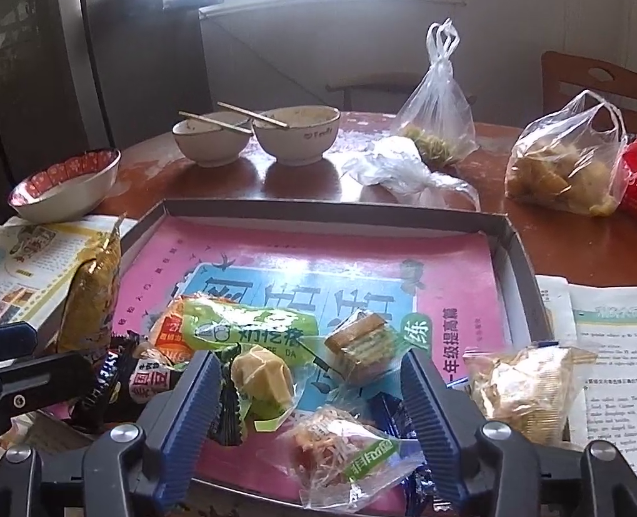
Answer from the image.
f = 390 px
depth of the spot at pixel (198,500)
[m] 0.157 m
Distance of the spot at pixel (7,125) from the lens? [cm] 83.1 cm
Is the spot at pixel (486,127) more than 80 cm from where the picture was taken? no
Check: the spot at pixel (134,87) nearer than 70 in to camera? yes
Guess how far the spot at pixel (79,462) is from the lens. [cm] 6.7 cm
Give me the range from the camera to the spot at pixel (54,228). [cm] 38.6 cm
